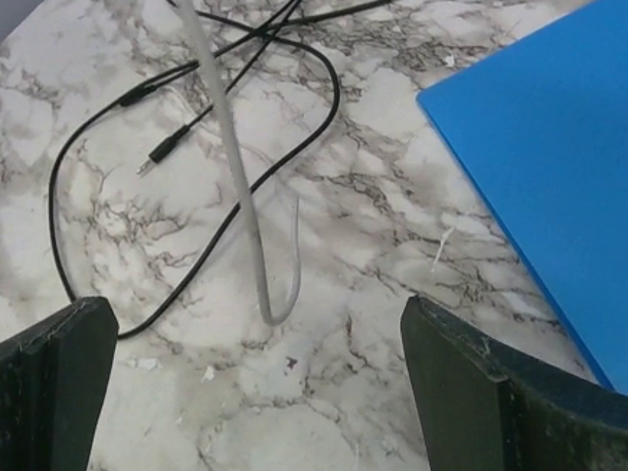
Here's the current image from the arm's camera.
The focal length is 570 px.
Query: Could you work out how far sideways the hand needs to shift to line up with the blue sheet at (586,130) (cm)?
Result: right 15.4
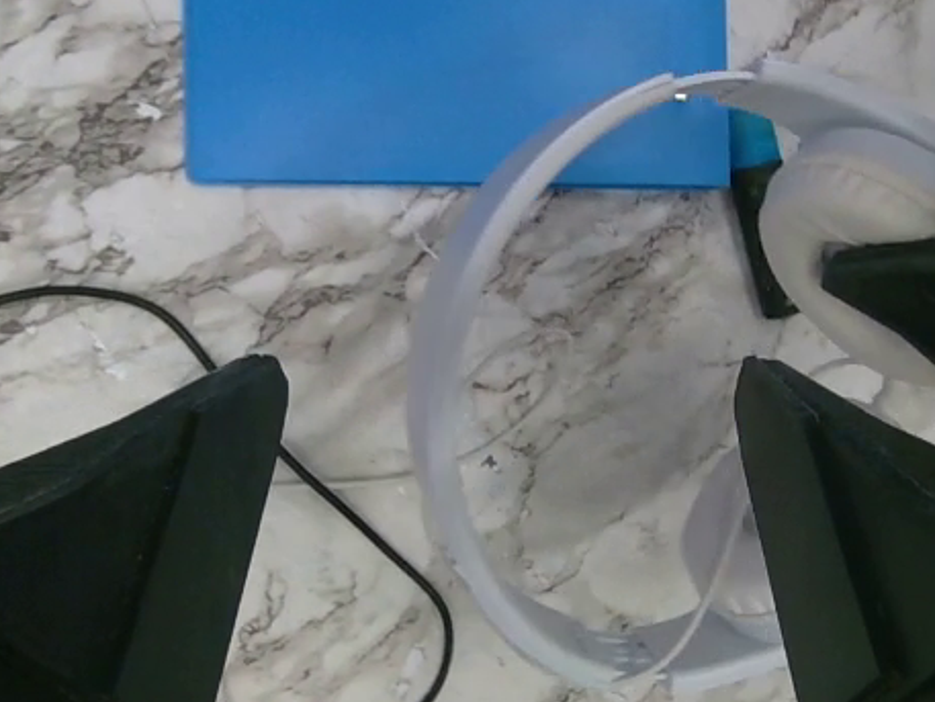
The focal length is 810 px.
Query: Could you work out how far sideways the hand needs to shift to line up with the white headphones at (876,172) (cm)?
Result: right 9.8
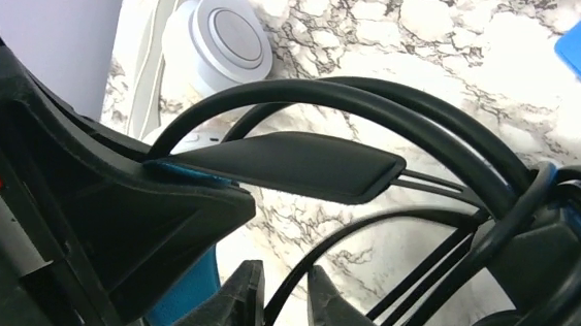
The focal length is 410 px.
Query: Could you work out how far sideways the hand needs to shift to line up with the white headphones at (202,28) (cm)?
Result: left 6.3
